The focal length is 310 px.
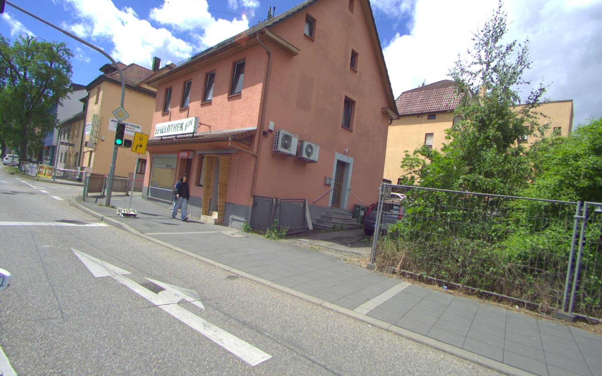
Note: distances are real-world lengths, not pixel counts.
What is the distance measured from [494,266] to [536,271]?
0.75m

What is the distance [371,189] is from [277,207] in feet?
24.4

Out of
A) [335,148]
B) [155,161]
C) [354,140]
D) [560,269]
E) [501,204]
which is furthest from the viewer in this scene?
[155,161]

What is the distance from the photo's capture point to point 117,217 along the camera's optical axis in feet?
31.3

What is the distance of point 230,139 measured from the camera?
32.6ft

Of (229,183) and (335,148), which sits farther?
(335,148)

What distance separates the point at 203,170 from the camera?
13.3 m

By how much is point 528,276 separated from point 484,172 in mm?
3059

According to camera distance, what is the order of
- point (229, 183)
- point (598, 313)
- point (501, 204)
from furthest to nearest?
point (229, 183) > point (501, 204) > point (598, 313)

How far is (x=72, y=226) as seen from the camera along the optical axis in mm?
7897

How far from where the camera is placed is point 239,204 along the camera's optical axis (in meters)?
10.8

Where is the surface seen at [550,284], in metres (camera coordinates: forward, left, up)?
(5.46, -4.38, -1.49)

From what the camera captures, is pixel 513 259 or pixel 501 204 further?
pixel 501 204

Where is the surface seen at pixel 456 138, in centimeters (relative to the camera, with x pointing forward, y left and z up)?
(860, -429, 156)

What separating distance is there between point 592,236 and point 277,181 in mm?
8592

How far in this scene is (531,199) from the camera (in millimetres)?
5605

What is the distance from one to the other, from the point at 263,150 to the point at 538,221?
7.94 meters

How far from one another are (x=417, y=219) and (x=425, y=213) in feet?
0.71

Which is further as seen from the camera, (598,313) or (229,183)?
(229,183)

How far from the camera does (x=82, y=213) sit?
10317 mm

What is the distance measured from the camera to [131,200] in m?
16.2

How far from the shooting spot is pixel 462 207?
826 cm

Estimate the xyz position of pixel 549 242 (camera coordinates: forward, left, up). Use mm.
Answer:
(5586, -4455, -811)
